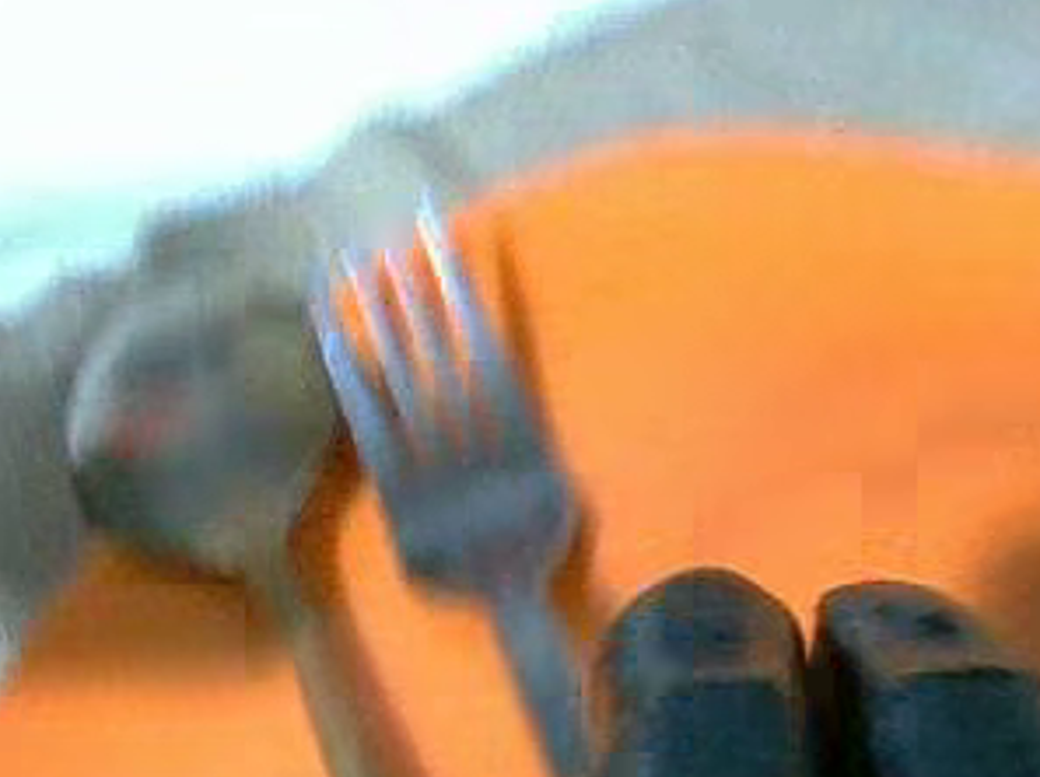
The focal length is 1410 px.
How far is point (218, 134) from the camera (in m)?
0.29
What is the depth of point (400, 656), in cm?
17.1
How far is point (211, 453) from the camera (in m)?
0.20
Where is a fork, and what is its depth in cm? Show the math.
Pixel: (453, 474)
Opposite edges: (395, 543), (568, 476)
Apparent size = sqrt((568 - 395)^2 + (543 - 476)^2) = 186 px
Physical size ≈ 2.4 cm
Distance from the camera = focal length * physical size / apparent size = 1410 * 2.4 / 186 = 18.2 cm
